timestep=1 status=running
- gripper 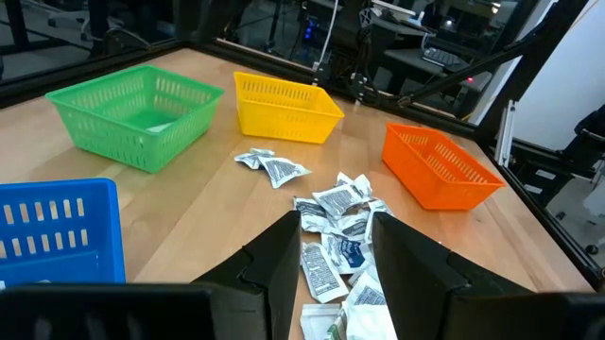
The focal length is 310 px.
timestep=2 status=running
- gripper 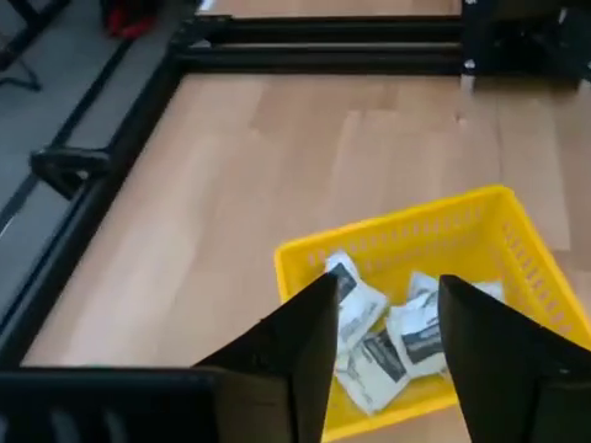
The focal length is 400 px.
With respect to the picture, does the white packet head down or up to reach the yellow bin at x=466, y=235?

up

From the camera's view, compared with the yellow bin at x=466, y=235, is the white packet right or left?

left

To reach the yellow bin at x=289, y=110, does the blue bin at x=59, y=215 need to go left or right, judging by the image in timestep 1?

right

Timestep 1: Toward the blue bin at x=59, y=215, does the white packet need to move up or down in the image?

up

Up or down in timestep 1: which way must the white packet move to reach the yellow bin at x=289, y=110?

up

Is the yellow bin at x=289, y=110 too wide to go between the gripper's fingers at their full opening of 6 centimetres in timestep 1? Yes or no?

yes

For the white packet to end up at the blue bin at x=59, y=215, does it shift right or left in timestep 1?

left

